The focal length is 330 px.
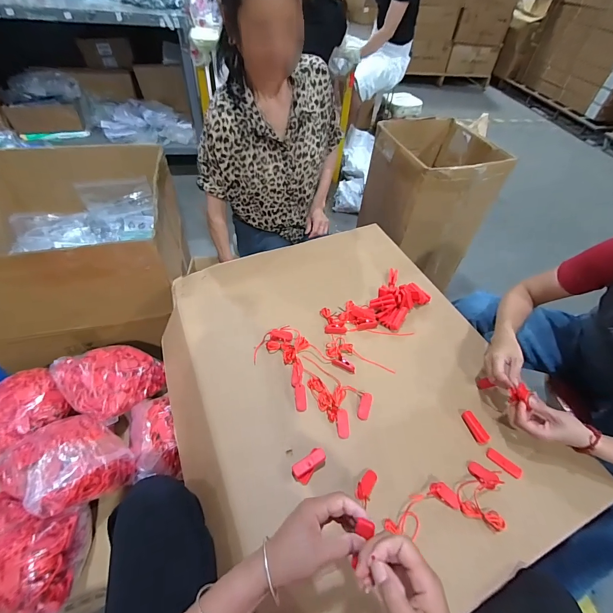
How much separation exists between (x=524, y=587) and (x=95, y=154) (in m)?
1.66

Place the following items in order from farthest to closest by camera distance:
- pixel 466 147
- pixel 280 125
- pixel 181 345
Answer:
1. pixel 466 147
2. pixel 280 125
3. pixel 181 345

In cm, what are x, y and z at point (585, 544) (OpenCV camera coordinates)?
(51.7, 44.2, 60.4)

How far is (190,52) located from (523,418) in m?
1.92

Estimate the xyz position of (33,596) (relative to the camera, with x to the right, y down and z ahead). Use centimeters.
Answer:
(-44.1, 46.9, 52.7)

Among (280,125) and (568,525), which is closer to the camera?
(568,525)

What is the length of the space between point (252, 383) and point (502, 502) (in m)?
0.49

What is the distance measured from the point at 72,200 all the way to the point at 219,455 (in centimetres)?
118.5

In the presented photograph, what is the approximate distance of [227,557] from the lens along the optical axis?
0.51m

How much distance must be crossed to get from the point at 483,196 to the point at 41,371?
4.363ft

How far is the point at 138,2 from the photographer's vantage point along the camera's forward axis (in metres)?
1.54

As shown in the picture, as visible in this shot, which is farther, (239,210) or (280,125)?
(239,210)

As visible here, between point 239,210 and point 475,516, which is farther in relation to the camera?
point 239,210

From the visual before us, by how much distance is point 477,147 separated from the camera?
1.15 meters

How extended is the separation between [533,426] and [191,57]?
6.364 feet

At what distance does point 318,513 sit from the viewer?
0.36m

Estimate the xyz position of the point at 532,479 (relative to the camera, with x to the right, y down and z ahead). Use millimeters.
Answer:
(413, 315, 595)

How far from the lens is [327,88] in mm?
840

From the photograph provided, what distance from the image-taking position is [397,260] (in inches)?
36.97

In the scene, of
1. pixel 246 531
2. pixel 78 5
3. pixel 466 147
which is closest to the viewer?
pixel 246 531

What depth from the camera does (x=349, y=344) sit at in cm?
71.9

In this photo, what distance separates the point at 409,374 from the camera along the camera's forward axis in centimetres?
70.4

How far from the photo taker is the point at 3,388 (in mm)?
706
